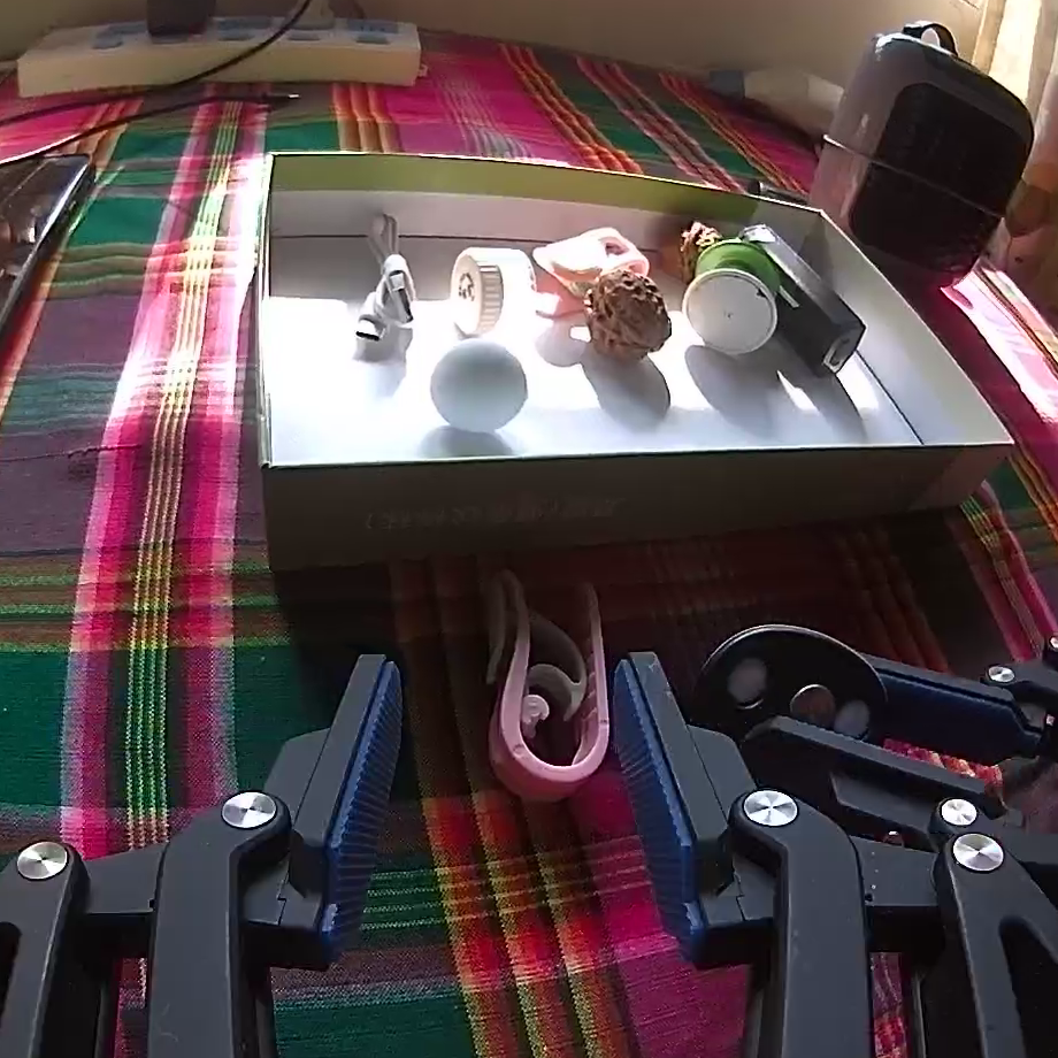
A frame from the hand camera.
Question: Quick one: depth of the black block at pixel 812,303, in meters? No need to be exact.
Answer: That's 0.25 m.

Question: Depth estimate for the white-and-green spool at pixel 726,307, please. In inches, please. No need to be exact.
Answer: Approximately 9 in.

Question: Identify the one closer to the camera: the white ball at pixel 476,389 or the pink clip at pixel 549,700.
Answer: It's the pink clip.

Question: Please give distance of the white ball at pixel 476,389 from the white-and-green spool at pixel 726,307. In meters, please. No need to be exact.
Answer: That's roughly 0.11 m.

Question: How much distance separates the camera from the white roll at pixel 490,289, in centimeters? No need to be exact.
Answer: I'd estimate 20 cm.

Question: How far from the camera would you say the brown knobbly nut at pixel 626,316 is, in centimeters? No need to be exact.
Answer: Looks like 21 cm.

